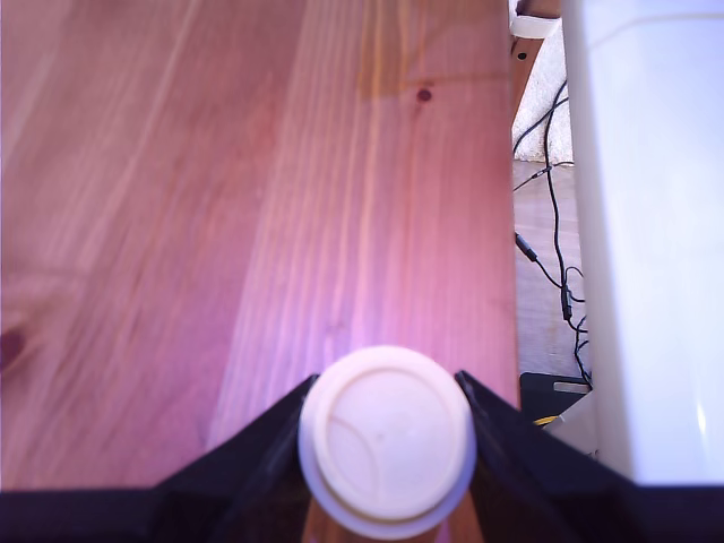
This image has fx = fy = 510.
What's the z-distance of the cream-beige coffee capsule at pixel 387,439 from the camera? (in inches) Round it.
Looks like 4 in.
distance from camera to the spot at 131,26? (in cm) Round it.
Its depth is about 20 cm.
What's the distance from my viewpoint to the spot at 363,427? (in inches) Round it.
About 4 in from the camera.
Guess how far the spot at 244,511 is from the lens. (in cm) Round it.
I'd say 8 cm.
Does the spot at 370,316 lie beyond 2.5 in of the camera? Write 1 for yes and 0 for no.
1
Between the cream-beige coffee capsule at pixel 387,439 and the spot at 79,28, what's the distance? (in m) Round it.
It's about 0.20 m.
